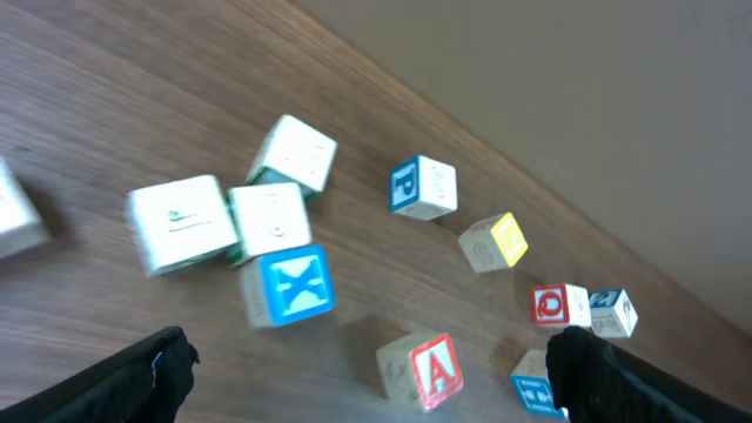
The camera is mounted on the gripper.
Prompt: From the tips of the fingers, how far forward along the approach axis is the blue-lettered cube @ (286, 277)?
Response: 63 millimeters

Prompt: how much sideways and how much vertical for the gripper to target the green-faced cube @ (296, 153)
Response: left by 38 millimeters; up by 17 millimeters

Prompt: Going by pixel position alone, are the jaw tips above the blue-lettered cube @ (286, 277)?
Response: no

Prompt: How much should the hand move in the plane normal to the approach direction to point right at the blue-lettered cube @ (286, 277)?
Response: left by 38 millimeters; down by 24 millimeters

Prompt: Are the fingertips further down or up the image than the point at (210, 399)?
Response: up

